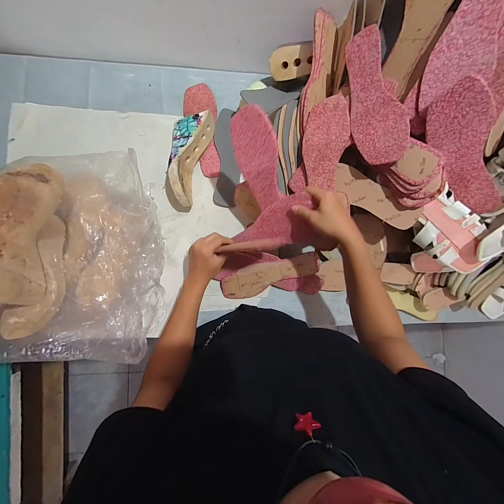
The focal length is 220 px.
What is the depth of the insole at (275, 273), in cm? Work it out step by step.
Edges: (222, 292), (318, 258)
Actual span ~ 24.6 cm
Span in pixels = sqrt((318 - 222)**2 + (292 - 258)**2) = 102 px
Distance from the camera = focal length * actual span / span in pixels = 220 * 24.6 / 102 = 53.1 cm
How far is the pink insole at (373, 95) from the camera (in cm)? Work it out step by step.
Edges: (351, 39), (392, 163)
Actual span ~ 23.5 cm
Span in pixels = sqrt((392 - 351)**2 + (163 - 39)**2) = 131 px
Distance from the camera = focal length * actual span / span in pixels = 220 * 23.5 / 131 = 39.5 cm
